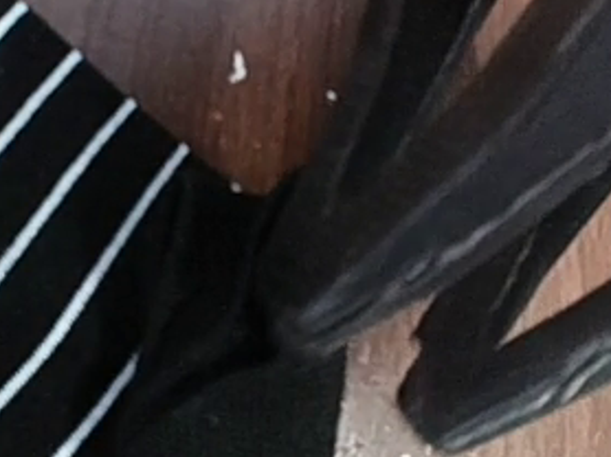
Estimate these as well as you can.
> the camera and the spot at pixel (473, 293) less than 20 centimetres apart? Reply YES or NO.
YES.
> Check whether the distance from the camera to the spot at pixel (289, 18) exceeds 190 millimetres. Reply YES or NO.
NO.
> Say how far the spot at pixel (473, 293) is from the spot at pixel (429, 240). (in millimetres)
Looks like 41 millimetres.
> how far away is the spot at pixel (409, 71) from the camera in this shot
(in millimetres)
Around 91 millimetres.
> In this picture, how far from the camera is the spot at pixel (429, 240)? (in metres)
Approximately 0.072 metres.
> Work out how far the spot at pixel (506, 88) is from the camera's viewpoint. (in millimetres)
The spot at pixel (506, 88) sits about 67 millimetres away.
